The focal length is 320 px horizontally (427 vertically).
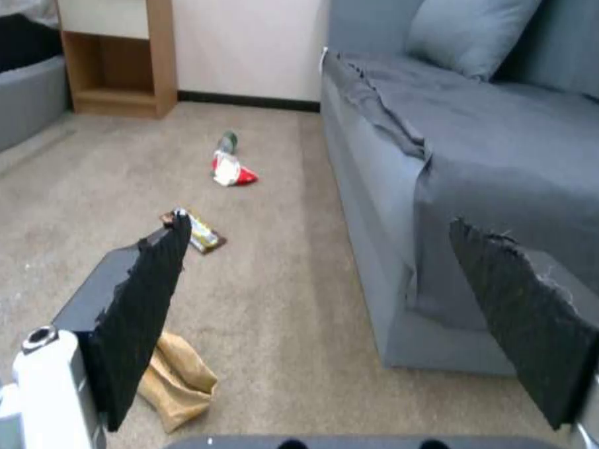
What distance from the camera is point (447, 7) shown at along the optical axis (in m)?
1.218

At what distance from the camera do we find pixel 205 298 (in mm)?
684

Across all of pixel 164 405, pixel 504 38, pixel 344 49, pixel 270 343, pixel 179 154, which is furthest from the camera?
pixel 344 49

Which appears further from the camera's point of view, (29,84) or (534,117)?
(29,84)

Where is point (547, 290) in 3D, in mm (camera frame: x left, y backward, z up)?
(-64, -83, -13)

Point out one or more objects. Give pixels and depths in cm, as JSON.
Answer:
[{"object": "tan paper bag", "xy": [174, 389], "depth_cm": 47.5}, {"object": "gold-green wrapper", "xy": [201, 231], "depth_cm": 85.4}, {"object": "small bottle", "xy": [229, 141], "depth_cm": 126.0}, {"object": "red-white packet", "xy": [231, 172], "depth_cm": 109.0}]

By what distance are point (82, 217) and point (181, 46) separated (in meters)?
1.133

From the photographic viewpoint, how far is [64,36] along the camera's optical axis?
139.6 centimetres

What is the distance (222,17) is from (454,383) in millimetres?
1687

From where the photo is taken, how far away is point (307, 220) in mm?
968

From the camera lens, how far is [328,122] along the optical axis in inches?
52.76

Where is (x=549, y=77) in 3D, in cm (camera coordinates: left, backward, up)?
(-80.7, -103.2, 35.7)

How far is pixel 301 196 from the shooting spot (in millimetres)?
1082

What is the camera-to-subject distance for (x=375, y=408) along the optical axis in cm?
53.1

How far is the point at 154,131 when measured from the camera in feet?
4.650

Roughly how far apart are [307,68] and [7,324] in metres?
1.580

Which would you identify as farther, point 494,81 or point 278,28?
point 278,28

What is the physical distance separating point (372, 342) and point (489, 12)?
91.4 cm
